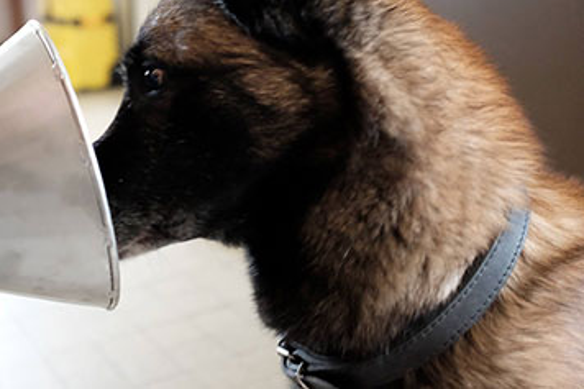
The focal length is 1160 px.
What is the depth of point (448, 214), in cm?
79.8
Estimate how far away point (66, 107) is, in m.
0.72
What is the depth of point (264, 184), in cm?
82.1
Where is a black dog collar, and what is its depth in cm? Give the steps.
Pixel: (425, 335)
Endpoints: (307, 388), (524, 240)
Span in the image = sqrt((524 - 307)^2 + (388 - 240)^2) = 263 px
Physical span ≈ 18.0 cm
Distance from the camera = focal length * physical span / span in the image = 1160 * 18.0 / 263 = 79.4 cm
